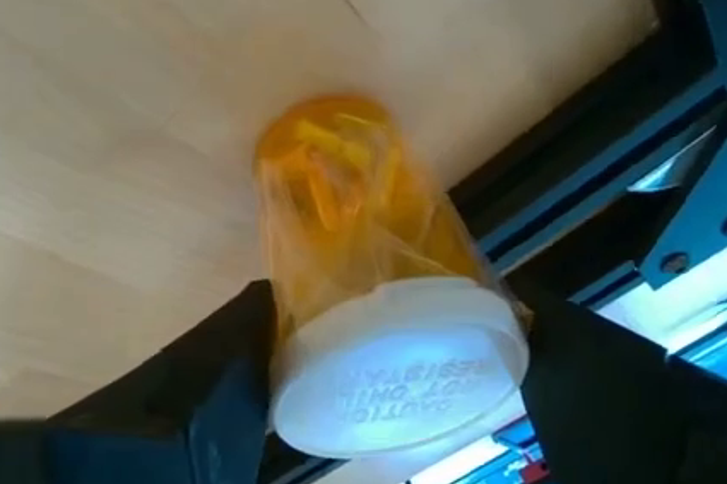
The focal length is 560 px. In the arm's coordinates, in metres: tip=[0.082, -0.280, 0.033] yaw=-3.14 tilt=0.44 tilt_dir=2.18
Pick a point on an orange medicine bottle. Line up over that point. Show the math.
Orange medicine bottle: pixel (344, 192)
Spot straight below the gripper: (387, 316)
Gap right in the image ≈ -0.005 m
Gap up in the image ≈ 0.021 m
Image right, in the arm's axes = (cos(yaw), sin(yaw)) = (cos(-3.14), sin(-3.14)) = (-1.000, -0.002)
Image up, in the arm's axes = (-sin(yaw), cos(yaw)) = (0.002, -1.000)
Move = gap right · image right + gap up · image up = -0.005 · (-1.000, -0.002) + 0.021 · (0.002, -1.000) = (0.005, -0.021) m
Goal = tip + move = (0.082, -0.280) + (0.005, -0.021) = (0.087, -0.301) m
Length of the move = √(0.005² + (-0.021)²) = 0.022 m
Lined up already (within 0.02 m)? 0.022 ≥ 0.02, so no
